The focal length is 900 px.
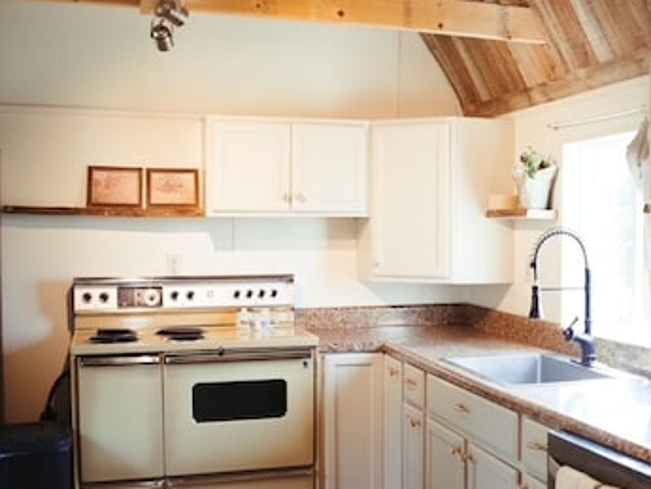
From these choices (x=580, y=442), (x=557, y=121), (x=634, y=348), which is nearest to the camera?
(x=580, y=442)

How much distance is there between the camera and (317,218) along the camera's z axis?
487 cm

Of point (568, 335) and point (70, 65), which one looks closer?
point (568, 335)

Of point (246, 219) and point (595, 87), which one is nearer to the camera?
point (595, 87)

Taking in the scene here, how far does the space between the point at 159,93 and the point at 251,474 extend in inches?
78.8

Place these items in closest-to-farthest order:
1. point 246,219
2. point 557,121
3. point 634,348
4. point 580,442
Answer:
point 580,442
point 634,348
point 557,121
point 246,219

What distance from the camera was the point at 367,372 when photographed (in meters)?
4.48

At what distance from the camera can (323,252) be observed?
16.3 feet

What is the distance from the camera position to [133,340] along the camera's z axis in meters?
4.36

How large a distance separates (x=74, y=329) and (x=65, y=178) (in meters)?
0.75

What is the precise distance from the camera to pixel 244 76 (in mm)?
4894

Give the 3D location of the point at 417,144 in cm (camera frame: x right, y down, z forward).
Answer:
(47, -50, 453)

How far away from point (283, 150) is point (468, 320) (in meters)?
1.43

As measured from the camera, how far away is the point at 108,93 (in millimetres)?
4755

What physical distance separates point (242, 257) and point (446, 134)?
4.21 ft

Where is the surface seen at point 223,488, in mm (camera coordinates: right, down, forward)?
(-474, 1148, 4275)

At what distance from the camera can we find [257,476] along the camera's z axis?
431 cm

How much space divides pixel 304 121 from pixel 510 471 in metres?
2.28

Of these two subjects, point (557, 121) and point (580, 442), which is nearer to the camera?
point (580, 442)

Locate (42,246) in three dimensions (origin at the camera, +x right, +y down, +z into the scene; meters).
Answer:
(-1.39, 0.01, 4.67)

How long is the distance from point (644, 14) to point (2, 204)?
3135mm

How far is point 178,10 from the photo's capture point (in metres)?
3.41

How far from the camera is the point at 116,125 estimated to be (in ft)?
15.6
